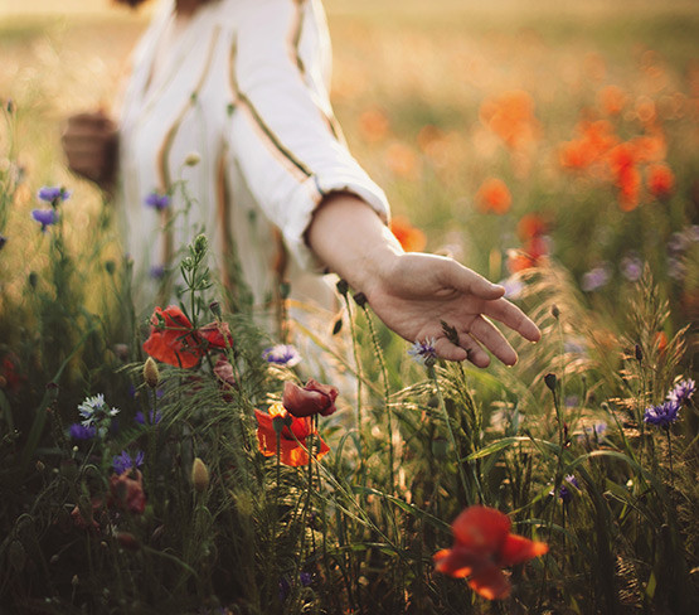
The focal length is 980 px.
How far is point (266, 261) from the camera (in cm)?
143.1
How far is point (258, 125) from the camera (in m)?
1.205
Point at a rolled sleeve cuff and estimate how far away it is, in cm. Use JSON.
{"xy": [311, 203], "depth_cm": 107.5}
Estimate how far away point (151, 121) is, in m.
1.396
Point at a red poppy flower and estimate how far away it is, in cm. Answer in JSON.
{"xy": [485, 551], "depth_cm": 72.5}
